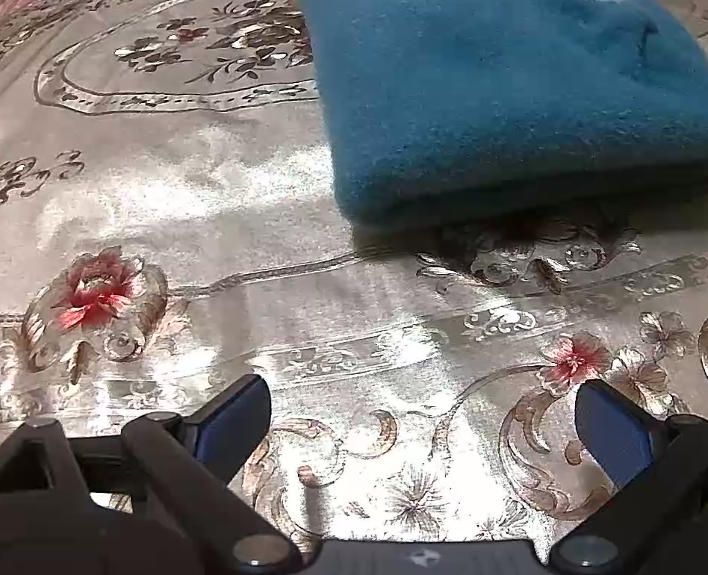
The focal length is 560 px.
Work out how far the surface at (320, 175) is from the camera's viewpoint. Looks like 29.9 cm.
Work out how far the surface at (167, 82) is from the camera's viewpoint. Looks like 40.6 cm.
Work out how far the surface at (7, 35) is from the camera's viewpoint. Looks like 69.2 cm.
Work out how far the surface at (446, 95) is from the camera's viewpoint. Looks like 23.2 cm.
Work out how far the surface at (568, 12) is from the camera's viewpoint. Looks like 26.8 cm.
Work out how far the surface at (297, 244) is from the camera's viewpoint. Looks like 26.6 cm.
